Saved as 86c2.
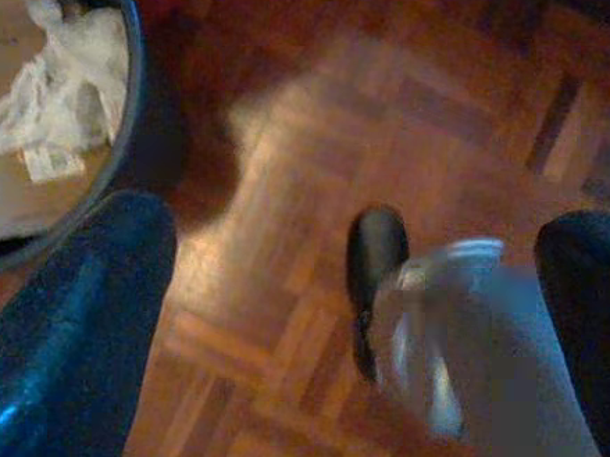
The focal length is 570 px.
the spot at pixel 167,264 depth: 0.098 meters
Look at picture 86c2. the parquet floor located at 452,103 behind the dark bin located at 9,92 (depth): 0.139 meters
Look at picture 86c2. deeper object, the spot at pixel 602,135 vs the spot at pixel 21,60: the spot at pixel 602,135
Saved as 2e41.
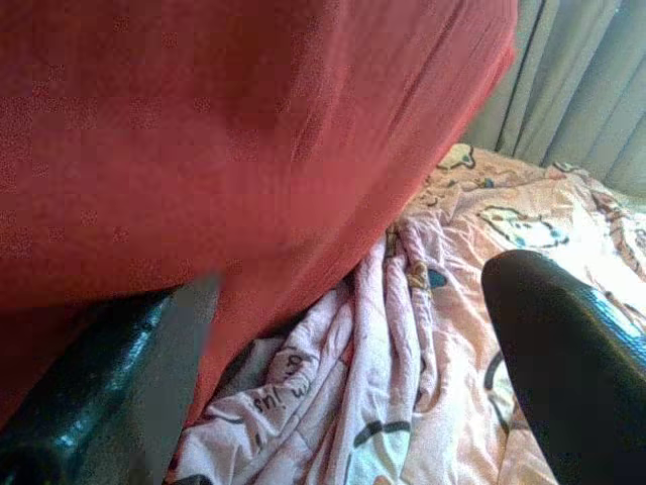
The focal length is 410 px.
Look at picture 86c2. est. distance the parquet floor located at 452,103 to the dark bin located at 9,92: 0.467 meters
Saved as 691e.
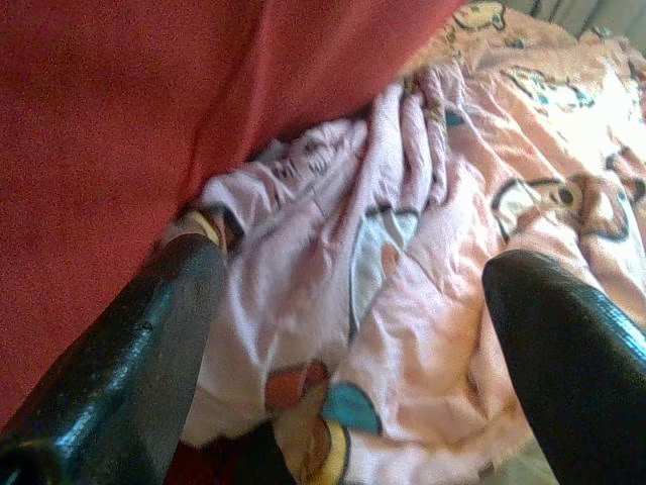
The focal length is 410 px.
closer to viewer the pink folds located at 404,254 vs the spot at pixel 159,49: the spot at pixel 159,49
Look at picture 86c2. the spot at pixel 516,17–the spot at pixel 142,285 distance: 0.677 meters
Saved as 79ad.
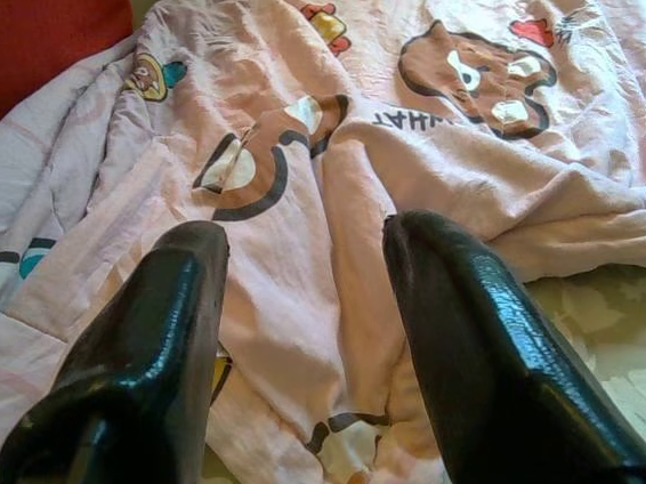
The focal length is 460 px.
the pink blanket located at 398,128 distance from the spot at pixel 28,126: 0.363 meters
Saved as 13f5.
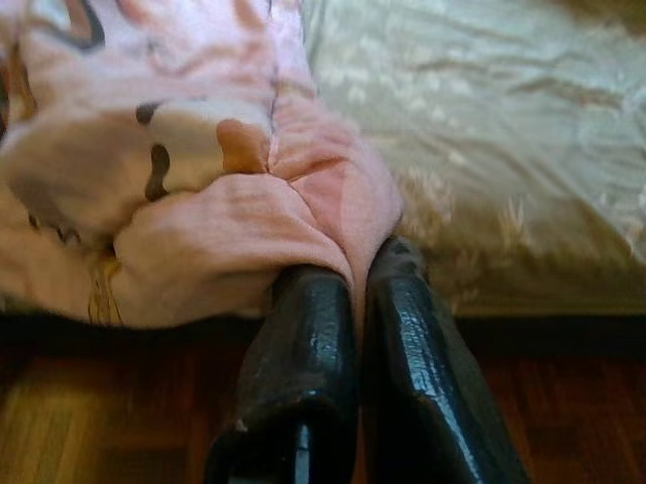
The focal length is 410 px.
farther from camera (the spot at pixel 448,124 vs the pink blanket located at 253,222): the spot at pixel 448,124
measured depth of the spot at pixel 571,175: 0.567 meters
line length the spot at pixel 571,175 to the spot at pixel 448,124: 0.199 meters
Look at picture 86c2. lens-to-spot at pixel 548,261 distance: 0.097 meters
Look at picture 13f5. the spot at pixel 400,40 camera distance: 0.593 meters
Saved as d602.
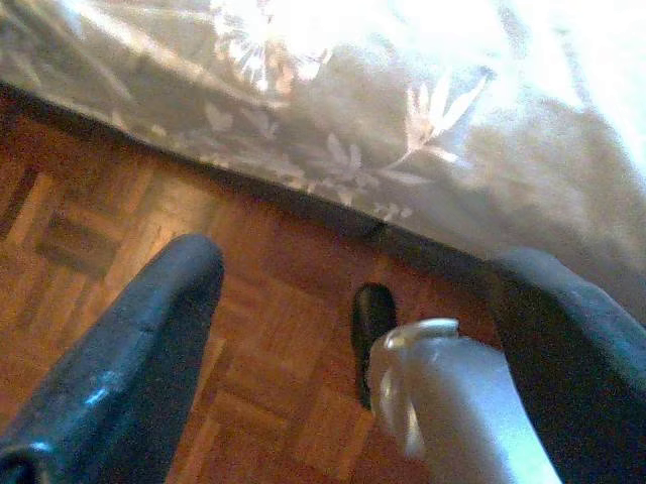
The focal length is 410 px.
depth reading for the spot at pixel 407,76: 0.252 meters
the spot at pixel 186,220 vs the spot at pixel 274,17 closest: the spot at pixel 274,17
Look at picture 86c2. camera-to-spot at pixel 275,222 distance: 0.661 meters
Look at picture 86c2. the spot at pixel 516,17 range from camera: 0.644 meters
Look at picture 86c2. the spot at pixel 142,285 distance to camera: 0.082 meters
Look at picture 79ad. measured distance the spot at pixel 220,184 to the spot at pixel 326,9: 0.439 meters
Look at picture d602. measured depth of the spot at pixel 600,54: 0.241 meters
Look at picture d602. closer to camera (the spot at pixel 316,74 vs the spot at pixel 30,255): the spot at pixel 316,74
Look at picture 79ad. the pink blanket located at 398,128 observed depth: 0.381 meters
